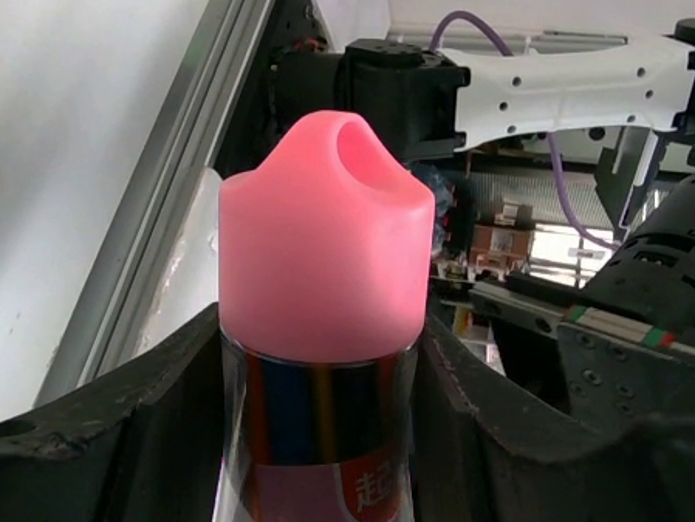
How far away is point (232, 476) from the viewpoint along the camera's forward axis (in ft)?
0.41

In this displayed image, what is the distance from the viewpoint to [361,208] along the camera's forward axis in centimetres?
10.7

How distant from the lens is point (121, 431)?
0.242ft

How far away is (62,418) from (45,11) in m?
0.25

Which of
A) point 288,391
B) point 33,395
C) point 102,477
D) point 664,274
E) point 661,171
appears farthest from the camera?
point 661,171

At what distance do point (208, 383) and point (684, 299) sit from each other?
0.537 ft

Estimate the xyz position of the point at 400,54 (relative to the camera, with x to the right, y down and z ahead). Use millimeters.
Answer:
(36, -139, 409)

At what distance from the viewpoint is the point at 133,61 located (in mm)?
335

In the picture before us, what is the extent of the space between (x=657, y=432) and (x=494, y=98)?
0.42 meters

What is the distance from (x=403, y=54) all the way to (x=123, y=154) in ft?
0.64

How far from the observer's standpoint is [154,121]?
14.17 inches

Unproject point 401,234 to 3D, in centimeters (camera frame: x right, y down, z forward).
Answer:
(1.0, -0.5, 11.1)

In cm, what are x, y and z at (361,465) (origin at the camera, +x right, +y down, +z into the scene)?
(0.3, 4.0, 12.0)

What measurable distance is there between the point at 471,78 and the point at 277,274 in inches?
13.71

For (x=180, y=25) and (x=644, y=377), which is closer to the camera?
(x=644, y=377)

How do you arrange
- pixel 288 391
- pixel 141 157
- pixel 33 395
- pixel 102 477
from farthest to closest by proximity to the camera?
pixel 141 157 → pixel 33 395 → pixel 288 391 → pixel 102 477

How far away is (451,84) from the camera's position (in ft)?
1.36

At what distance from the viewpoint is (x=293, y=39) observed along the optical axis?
1.649 ft

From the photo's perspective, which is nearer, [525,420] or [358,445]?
[525,420]

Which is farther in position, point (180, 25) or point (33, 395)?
point (180, 25)

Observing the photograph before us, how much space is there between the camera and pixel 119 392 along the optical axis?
89 mm

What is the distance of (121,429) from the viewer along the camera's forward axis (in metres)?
0.07

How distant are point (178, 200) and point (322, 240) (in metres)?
0.31
